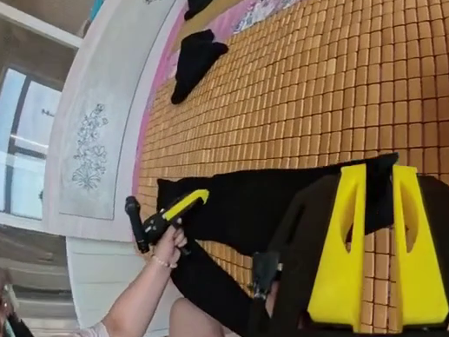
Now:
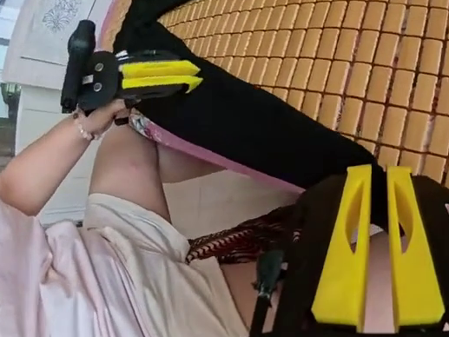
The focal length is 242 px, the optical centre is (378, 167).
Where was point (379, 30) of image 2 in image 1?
[372, 301]
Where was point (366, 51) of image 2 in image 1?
[366, 317]
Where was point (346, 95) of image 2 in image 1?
out of view
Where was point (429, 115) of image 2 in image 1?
out of view
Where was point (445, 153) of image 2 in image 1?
out of view
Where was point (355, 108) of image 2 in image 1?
out of view
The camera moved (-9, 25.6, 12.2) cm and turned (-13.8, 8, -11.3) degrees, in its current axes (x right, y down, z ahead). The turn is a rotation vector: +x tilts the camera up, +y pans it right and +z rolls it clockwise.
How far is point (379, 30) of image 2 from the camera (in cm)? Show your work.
In image 1: (372, 301)
Lens distortion: too large to triangulate
Depth by eye ≈ 24.2 cm
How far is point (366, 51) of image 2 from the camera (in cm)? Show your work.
In image 1: (366, 317)
Lens distortion: too large to triangulate
Depth by eye ≈ 24.4 cm
